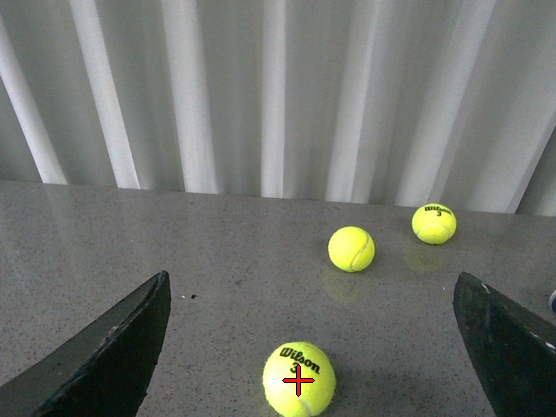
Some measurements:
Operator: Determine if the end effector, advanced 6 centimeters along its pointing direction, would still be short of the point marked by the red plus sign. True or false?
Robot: true
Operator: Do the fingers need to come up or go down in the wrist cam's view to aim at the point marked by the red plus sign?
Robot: down
